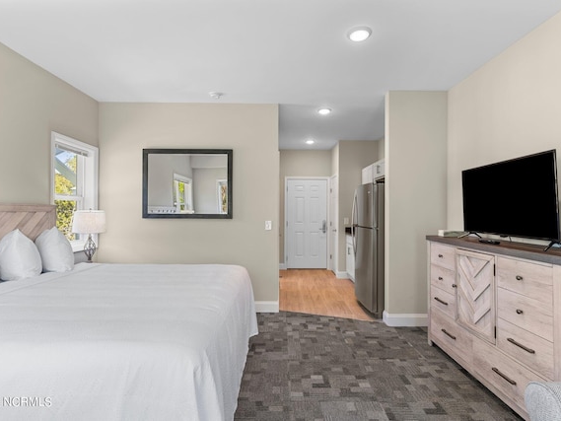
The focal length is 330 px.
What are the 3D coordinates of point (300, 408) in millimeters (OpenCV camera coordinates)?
(127, 1278, 2135)

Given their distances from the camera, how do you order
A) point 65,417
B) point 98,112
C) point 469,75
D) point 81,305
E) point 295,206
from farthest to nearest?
point 295,206 > point 98,112 > point 469,75 > point 81,305 > point 65,417

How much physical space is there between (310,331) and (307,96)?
8.58ft

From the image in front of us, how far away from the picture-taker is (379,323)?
150 inches

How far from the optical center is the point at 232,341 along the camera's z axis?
186cm

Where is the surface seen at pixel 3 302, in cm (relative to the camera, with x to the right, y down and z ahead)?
(-152, 50, 181)

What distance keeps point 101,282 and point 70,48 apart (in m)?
1.94

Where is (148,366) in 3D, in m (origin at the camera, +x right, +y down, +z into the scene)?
(-0.50, 0.59, 1.26)

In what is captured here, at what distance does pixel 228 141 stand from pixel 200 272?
1.94 metres

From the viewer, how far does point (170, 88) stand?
3583 millimetres

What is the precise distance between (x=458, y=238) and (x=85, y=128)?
13.4 feet

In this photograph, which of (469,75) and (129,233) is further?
(129,233)

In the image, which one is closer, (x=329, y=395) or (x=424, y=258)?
(x=329, y=395)

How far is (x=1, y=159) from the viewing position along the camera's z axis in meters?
2.67

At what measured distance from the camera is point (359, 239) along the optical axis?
4524mm

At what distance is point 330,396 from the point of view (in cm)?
227

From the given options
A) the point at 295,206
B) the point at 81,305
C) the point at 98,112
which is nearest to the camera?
the point at 81,305

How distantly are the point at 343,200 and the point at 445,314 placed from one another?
142 inches

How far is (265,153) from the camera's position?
13.4ft

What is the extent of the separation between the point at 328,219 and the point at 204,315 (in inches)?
223

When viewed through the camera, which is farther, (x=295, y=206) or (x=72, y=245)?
(x=295, y=206)

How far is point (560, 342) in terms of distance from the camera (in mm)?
1701

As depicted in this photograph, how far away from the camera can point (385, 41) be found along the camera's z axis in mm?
2590
